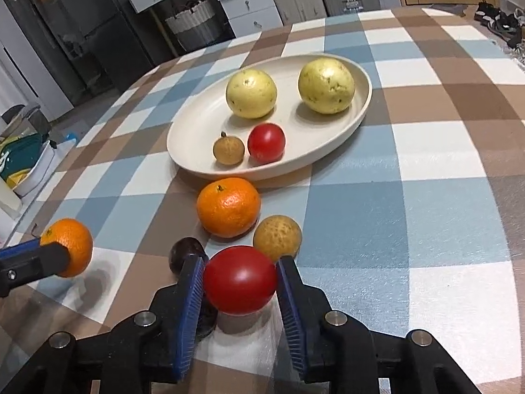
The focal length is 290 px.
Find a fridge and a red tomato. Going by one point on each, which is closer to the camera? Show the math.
Fridge: pixel (93, 10), depth: about 185.0 cm
Red tomato: pixel (240, 279), depth: about 11.1 cm
Depths: 11.1 < 185.0
Answer: red tomato
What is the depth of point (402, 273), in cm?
13.2
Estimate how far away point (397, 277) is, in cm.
13.2
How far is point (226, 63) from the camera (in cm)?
45.6
